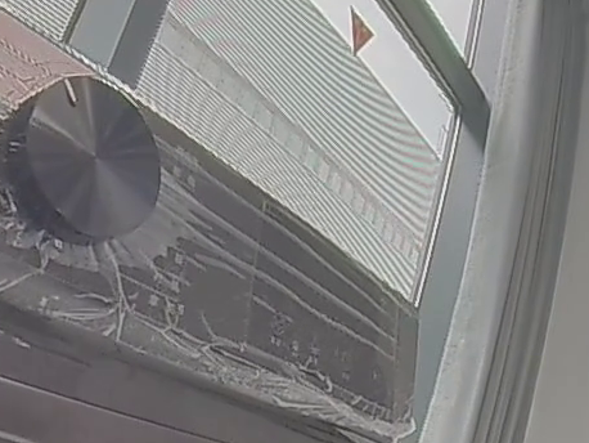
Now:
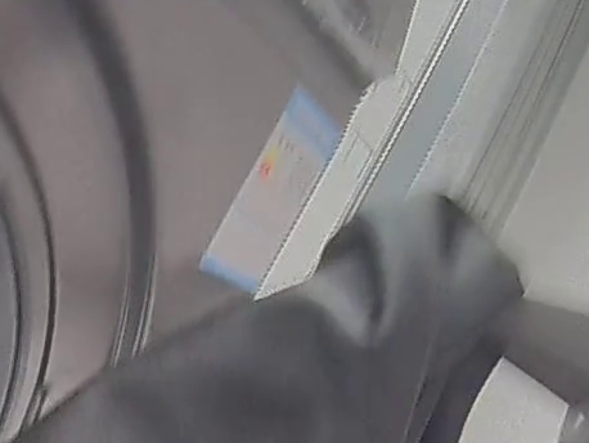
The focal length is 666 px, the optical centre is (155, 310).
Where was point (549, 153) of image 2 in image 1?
[562, 300]
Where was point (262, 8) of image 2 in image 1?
[286, 440]
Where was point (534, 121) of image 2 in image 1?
[539, 277]
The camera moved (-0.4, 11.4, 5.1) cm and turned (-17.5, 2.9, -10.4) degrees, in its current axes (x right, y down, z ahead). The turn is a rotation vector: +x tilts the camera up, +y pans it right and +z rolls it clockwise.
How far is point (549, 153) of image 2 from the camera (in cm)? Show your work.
Match in image 1: (562, 300)
Lens distortion: too large to triangulate
Depth ≈ 220.0 cm
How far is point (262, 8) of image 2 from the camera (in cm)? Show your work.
Match in image 1: (286, 440)
Lens distortion: too large to triangulate
Depth ≈ 29.7 cm
